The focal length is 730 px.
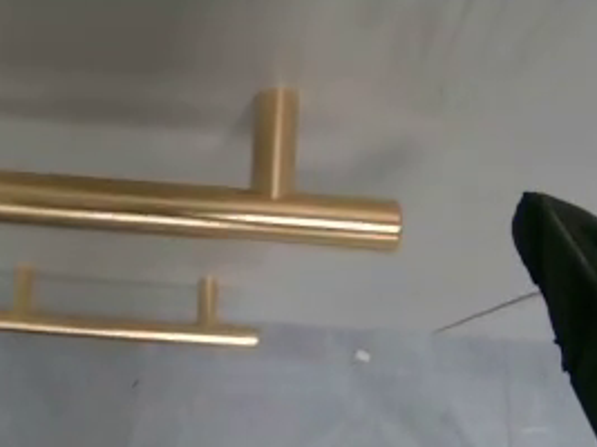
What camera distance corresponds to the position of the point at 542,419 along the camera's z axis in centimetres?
60.8

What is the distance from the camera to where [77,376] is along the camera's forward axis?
0.550 m

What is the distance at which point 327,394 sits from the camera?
0.581 metres

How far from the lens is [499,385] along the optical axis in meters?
0.608

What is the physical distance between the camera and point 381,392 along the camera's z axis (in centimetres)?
58.9

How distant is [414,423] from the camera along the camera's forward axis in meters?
0.588

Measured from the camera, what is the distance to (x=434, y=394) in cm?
59.7

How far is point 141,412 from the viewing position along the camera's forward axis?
552mm

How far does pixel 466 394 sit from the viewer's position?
1.973 feet

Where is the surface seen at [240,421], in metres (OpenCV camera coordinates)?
(-0.046, 0.153, 0.563)
